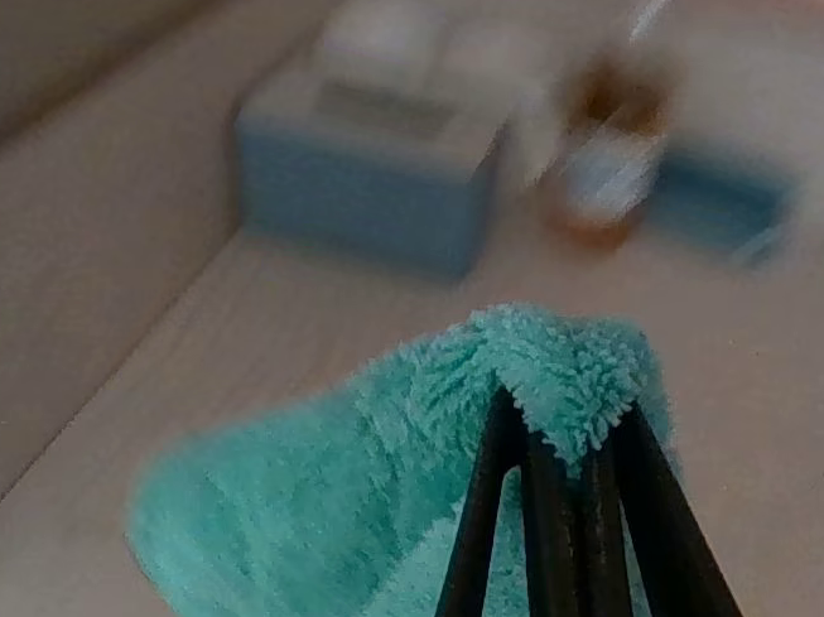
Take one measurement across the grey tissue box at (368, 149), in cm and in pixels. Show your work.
True size ≈ 10.8 cm
Endpoints: (344, 251), (382, 91)
Size in the image = √((382 − 344)² + (251 − 91)²) = 164 px
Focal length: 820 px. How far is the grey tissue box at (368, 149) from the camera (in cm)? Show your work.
Depth = focal length × true size / size in the image = 820 × 10.8 / 164 = 54.0 cm
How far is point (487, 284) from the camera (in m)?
0.561
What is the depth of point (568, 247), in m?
0.608
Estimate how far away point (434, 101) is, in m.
0.550
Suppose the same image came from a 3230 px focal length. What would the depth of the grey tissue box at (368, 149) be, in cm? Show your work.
Depth = focal length × true size / size in the image = 3230 × 10.8 / 164 = 212.7 cm
